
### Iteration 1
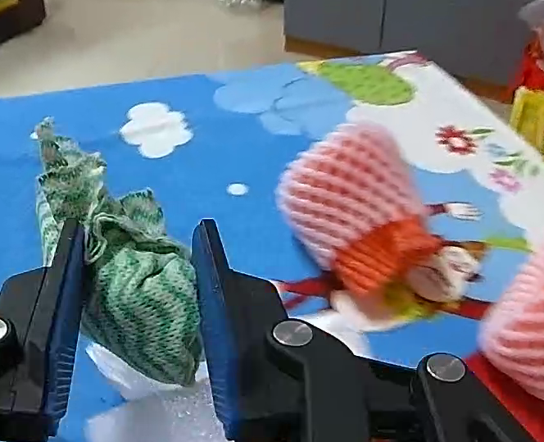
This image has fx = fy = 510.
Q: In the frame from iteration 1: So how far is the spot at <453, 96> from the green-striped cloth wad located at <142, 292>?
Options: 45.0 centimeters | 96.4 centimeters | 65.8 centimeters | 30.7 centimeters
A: 45.0 centimeters
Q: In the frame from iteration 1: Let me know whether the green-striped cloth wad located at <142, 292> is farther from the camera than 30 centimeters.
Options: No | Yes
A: No

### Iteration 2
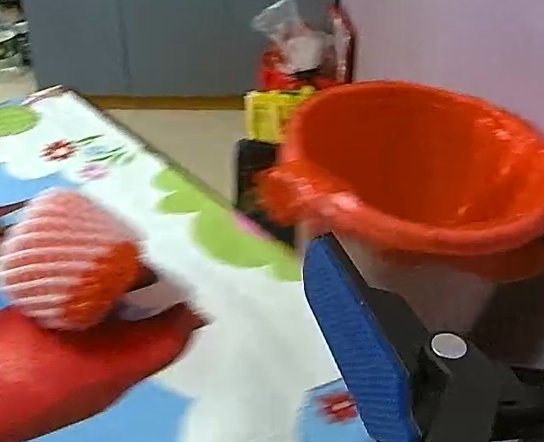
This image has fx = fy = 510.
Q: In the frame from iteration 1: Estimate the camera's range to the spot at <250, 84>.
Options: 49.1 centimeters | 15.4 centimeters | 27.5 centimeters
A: 49.1 centimeters

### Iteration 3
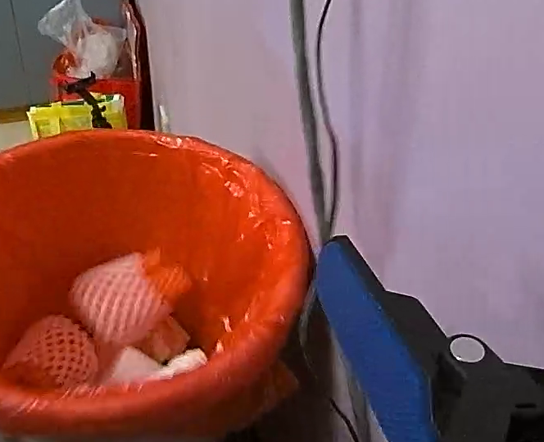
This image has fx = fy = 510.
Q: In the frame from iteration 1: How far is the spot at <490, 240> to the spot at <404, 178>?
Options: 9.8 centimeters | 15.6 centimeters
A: 9.8 centimeters
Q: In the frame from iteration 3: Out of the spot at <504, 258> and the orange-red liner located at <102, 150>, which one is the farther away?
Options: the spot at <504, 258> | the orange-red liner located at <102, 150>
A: the orange-red liner located at <102, 150>
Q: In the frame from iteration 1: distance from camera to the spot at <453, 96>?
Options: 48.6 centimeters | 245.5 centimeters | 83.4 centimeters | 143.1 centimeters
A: 48.6 centimeters
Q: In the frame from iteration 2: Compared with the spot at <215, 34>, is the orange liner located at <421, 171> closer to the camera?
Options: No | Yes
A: Yes
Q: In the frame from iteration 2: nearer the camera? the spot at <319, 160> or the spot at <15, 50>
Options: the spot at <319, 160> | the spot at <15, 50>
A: the spot at <319, 160>
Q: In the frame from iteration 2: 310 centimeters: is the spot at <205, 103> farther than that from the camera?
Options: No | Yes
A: No
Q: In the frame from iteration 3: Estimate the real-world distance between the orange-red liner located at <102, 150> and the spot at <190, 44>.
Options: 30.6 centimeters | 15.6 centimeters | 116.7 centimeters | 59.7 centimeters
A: 30.6 centimeters
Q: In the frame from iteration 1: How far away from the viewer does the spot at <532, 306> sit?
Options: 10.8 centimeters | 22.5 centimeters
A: 22.5 centimeters
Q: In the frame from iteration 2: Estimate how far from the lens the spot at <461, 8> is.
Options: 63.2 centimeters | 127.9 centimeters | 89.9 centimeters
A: 63.2 centimeters
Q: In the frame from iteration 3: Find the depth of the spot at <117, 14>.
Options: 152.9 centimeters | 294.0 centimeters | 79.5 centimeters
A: 152.9 centimeters
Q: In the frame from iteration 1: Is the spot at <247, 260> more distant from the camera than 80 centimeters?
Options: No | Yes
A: No
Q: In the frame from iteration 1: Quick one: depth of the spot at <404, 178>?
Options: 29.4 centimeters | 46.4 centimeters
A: 29.4 centimeters
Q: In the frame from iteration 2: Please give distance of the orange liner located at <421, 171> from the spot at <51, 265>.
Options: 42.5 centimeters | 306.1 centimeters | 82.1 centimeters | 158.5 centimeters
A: 42.5 centimeters
